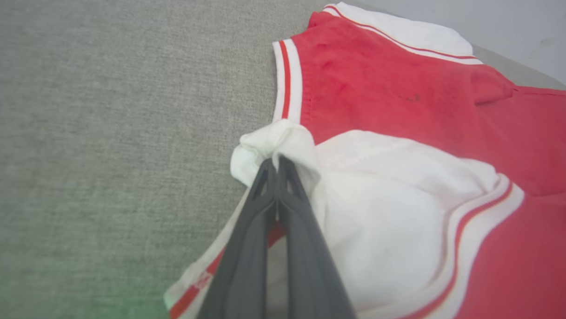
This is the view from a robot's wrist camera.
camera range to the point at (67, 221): 7.8 cm
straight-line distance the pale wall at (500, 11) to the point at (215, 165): 69.5 cm
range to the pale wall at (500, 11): 45.1 cm
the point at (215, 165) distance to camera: 10.3 cm
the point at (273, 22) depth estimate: 17.5 cm
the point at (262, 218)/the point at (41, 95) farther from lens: The point at (41, 95)
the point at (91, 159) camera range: 9.0 cm
